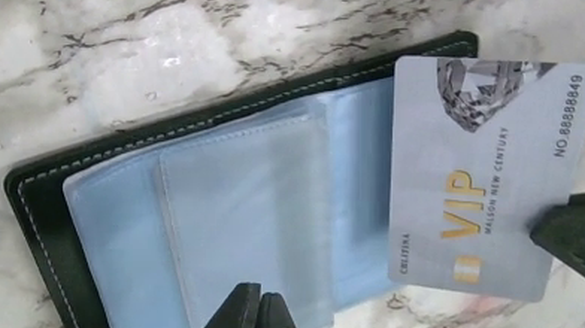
1. Looking at the picture, what's the actual width of the pale credit card at x=487, y=131?
A: 9.9 cm
B: 5.4 cm
B
2. what is distance between the card holder at x=351, y=97 and the pale credit card at x=487, y=131
A: 4.2 cm
B: 6.6 cm
A
